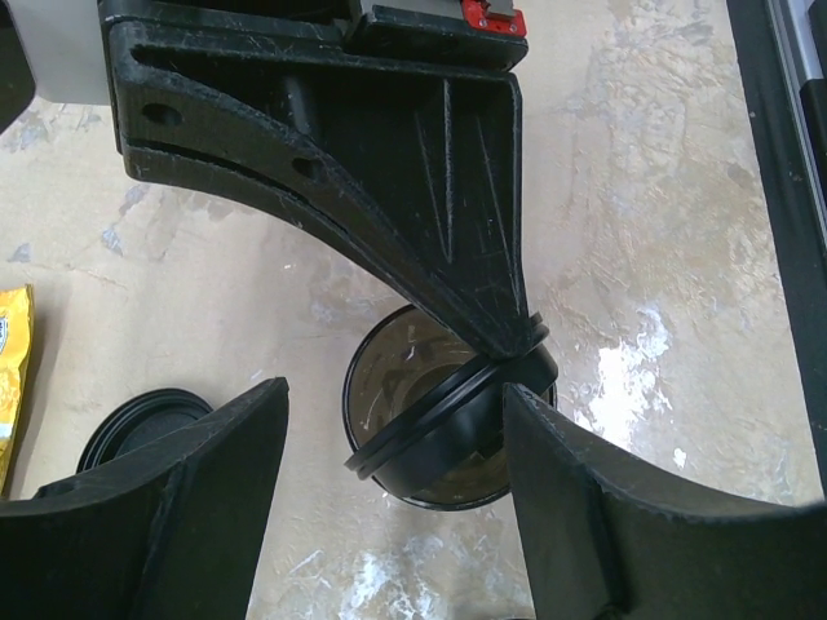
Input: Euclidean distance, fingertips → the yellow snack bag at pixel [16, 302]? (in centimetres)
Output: 31.3 cm.
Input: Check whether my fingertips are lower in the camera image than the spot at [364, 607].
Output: No.
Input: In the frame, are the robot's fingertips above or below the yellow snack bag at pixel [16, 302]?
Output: Below.
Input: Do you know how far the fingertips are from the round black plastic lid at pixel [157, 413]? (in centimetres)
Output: 23.2 cm.
